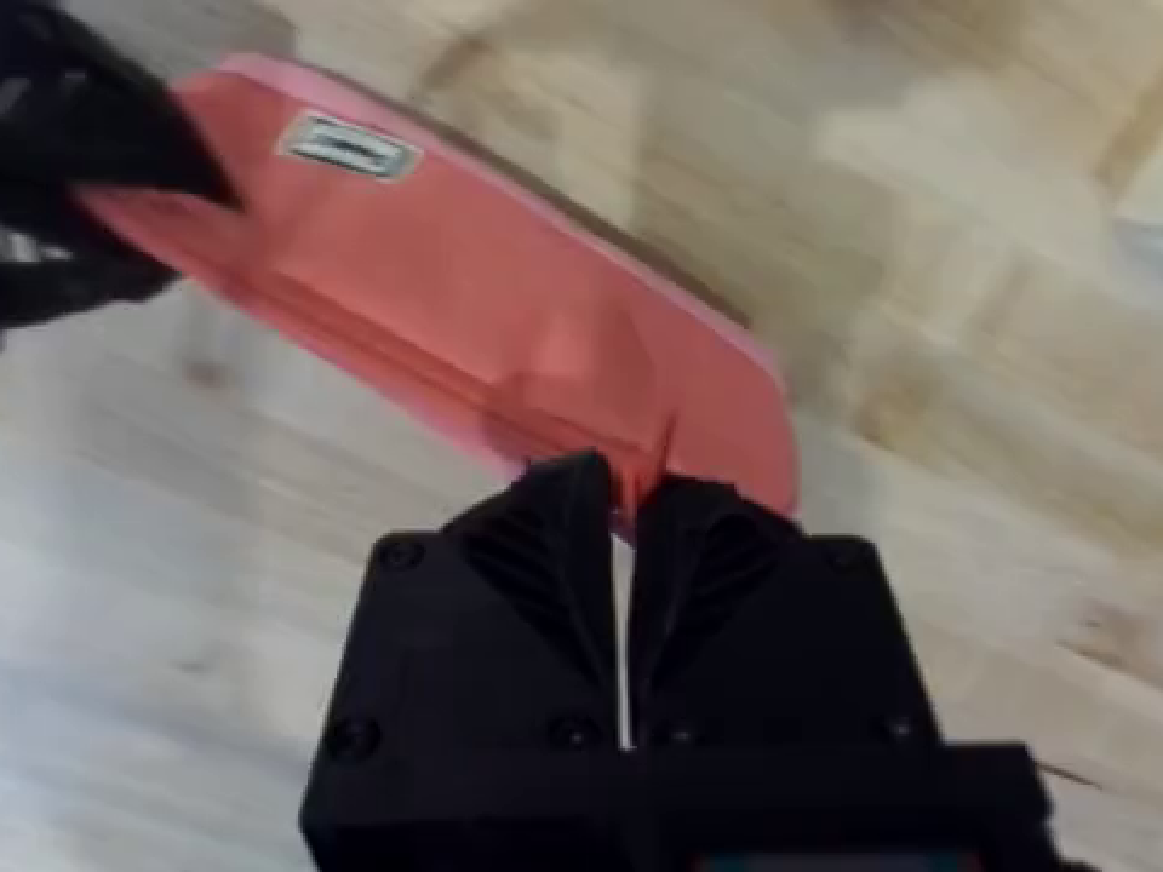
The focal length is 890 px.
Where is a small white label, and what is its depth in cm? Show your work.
Position in the image: (330, 141)
Opposite edges: (289, 128), (412, 166)
Size in pixels = sqrt((412 - 289)**2 + (166 - 128)**2) = 129 px
Actual size ~ 3.7 cm
Distance = focal length * actual size / size in pixels = 890 * 3.7 / 129 = 25.5 cm
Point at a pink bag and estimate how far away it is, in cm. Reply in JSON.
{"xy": [400, 257], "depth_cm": 23.6}
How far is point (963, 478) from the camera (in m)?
0.360
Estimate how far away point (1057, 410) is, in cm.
35.2
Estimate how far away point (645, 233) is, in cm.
31.8
